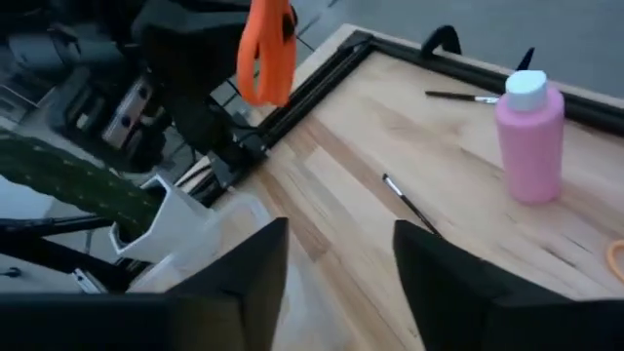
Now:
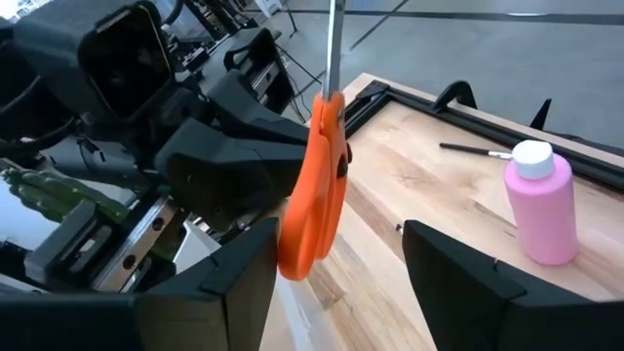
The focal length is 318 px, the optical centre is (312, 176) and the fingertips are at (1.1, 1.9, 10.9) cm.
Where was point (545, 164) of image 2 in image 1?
[538, 93]
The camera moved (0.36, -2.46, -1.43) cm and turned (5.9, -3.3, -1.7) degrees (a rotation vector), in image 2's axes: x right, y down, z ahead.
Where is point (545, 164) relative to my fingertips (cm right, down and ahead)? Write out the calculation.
In image 1: (538, 93)
Lens distortion: small
Corrected for the turn = (538, 93) rotated by (-5.9, 3.3, 1.7) degrees = (564, 131)
Shift in y = 131 - 164 = -33 px
Pixels from centre = 131 - 176 = -45 px
Depth = (focal length * move down - pixels from centre * move ahead) / shift = (318 * (-2.46) - (-45) * (-1.43)) / (-33) = (-782.28 - 64.35) / (-33) = -846.63 / (-33) = 25.7 cm
Right of the camera ~ 19.1 cm
Down from the camera ~ -1.0 cm
Offset = (right, down, depth) - fingertips = (19.1, -1.0, 25.7) - (1.1, 1.9, 10.9) = (18.0, -2.9, 14.8) cm
If I closed now, would that point be between the fingertips? no
